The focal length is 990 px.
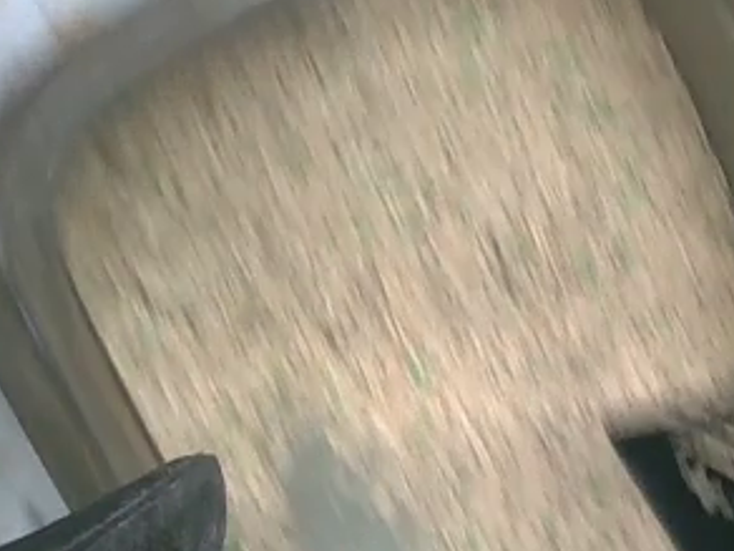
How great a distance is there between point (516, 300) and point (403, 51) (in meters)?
0.10

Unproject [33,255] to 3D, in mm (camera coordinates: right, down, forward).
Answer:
(-83, -4, 267)

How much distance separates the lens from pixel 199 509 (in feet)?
0.47

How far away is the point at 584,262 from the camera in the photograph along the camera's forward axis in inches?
14.08

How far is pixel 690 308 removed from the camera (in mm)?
362

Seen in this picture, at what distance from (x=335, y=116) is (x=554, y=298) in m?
0.10

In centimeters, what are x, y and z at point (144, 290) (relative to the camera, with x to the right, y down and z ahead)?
(-7.5, 0.6, 35.4)

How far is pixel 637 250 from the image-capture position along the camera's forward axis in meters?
0.36

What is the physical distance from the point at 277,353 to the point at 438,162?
88mm

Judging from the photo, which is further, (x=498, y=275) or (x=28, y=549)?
(x=498, y=275)

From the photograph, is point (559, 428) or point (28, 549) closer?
point (28, 549)

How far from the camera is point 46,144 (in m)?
0.27

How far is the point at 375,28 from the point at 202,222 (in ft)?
0.30

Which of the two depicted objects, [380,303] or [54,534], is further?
[380,303]

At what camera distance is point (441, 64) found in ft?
1.18

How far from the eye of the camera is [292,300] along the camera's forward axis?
0.35 meters

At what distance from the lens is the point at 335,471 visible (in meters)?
0.35

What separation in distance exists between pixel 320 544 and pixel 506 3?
0.672ft

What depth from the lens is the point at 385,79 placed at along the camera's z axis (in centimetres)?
35.7

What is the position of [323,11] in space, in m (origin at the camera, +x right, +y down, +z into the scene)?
(-0.014, -0.091, 0.357)

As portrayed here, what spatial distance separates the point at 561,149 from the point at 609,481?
12.4 cm
